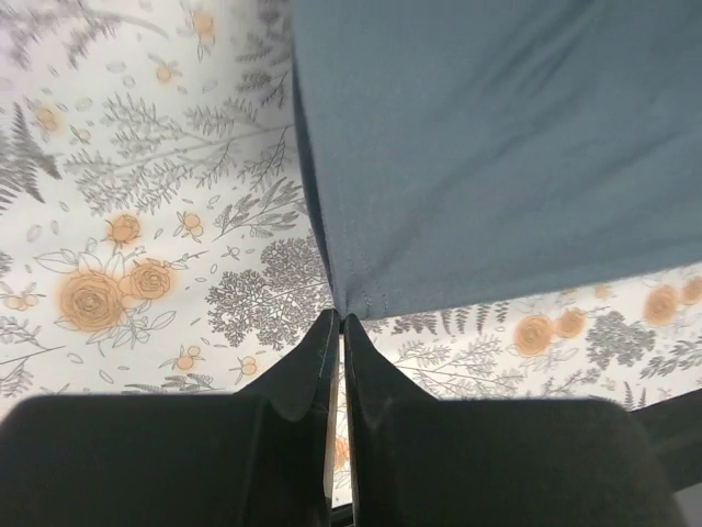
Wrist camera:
Q: Find the depth of pixel column 558, row 301. Report lengths in inches.
A: 15.4
Q: Now find how far pixel column 137, row 278 is from pixel column 658, row 53. Report lengths in inches.
A: 17.0
Q: How far is pixel column 204, row 360 to pixel column 396, row 138? Report lengths in inches.
A: 8.5
Q: Estimate, in the real 3D scene, the distance from pixel column 558, row 301 to pixel column 280, row 97. Report lengths in inches.
A: 11.8
Q: What's the range from the camera to pixel column 280, row 97? Report lengths in inches.
A: 11.8
Q: Compute the depth of pixel column 204, row 360 in camera coordinates. Report lengths in inches.
A: 12.8
Q: Quick one: depth of pixel column 137, row 278? Report lengths in inches.
A: 11.9
Q: In this picture, how far from the camera is pixel column 658, row 53? Report lengths in inches.
A: 13.1
